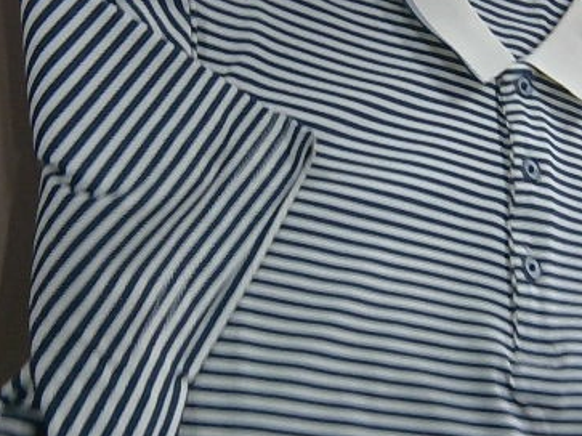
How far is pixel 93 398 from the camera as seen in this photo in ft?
0.83

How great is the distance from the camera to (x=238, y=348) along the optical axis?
0.28m

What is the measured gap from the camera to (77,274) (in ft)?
0.87

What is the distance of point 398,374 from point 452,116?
131 millimetres

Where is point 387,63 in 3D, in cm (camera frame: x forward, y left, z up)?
(35.4, -4.6, 7.5)

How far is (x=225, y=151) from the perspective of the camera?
29.8 cm

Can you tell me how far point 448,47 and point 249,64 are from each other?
0.11 metres

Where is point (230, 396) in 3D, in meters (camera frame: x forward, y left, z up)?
(0.275, 0.022, -0.064)

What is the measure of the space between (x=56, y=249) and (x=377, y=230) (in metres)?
0.13

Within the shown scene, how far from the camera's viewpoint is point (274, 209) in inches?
11.81

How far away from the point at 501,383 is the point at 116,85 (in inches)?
7.99

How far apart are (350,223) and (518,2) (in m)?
0.19

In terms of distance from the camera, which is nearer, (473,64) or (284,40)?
(284,40)

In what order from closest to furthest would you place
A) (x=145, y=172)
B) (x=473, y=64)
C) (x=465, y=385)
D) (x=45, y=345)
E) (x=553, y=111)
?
1. (x=45, y=345)
2. (x=145, y=172)
3. (x=465, y=385)
4. (x=473, y=64)
5. (x=553, y=111)

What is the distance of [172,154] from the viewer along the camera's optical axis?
285 mm

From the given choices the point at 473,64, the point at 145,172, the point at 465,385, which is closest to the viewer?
the point at 145,172

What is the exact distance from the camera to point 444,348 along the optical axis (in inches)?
12.53

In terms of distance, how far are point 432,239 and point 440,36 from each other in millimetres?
104

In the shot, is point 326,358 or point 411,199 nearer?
point 326,358

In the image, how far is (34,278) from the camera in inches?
10.31

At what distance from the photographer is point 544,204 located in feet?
1.18

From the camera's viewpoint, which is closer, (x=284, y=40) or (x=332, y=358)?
(x=332, y=358)

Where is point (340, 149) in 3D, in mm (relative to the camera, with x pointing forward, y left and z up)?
(326, -22, 30)
